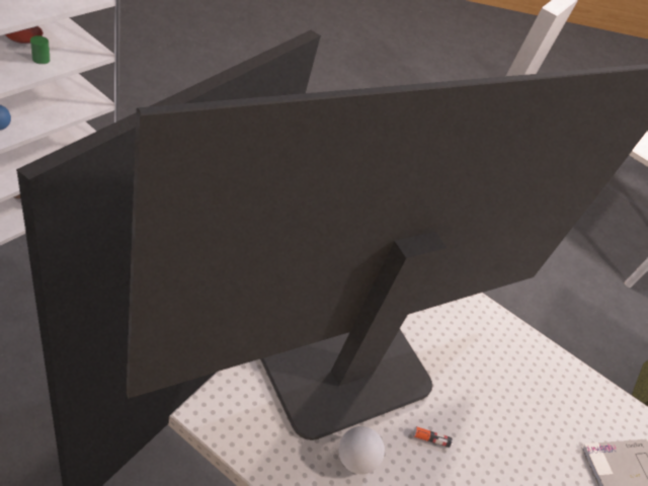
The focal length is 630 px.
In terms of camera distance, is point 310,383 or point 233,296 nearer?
point 233,296

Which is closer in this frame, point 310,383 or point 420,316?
point 310,383

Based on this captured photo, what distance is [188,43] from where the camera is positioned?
2655 mm

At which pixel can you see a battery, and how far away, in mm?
[432,436], 824 mm

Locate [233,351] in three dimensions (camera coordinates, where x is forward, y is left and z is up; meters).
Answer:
(0.691, 0.100, -0.120)

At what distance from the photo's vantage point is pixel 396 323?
769 mm

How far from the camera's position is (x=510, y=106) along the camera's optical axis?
0.576 metres

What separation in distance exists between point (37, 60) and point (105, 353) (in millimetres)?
888

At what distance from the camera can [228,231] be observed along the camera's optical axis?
52.6cm

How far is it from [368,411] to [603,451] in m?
0.346

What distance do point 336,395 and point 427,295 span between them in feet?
0.592

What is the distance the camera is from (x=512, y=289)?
214.5 cm

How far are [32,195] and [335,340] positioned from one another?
44.0 centimetres

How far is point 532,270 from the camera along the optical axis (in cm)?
92.1

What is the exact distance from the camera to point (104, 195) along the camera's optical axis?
2.510 ft

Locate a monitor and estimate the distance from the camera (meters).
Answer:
[354, 224], 0.607 meters

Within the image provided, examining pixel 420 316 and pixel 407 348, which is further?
pixel 420 316

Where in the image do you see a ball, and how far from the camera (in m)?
(361,450), 0.743 m

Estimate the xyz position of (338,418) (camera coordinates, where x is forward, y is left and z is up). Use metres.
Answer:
(0.811, -0.019, -0.228)

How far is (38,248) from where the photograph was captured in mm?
721
